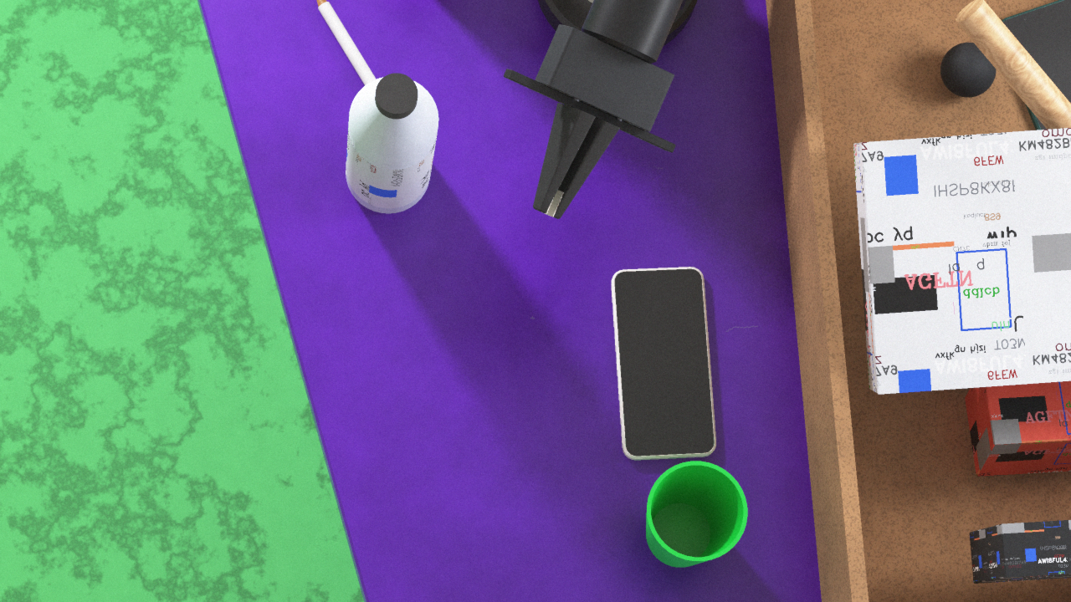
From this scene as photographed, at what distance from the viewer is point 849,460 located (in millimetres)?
2213

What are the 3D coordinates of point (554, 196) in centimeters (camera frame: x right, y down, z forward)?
(1.2, -6.9, 203.6)

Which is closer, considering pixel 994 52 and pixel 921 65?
pixel 994 52

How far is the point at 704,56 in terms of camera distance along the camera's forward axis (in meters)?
2.403

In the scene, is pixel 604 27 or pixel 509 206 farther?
pixel 509 206

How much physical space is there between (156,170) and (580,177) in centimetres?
125.9

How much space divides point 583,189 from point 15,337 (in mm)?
989

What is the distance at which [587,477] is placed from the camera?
2.318m

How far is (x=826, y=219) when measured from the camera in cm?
225.4

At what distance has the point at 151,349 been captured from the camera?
317.6 centimetres

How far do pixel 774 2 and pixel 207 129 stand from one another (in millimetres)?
1007

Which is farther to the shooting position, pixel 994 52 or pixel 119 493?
pixel 119 493

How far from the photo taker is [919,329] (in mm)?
2211

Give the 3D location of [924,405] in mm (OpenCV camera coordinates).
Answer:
(297, 79, 2348)

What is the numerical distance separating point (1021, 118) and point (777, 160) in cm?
19.6

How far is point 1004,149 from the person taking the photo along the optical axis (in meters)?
2.207

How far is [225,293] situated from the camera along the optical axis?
3.195 m
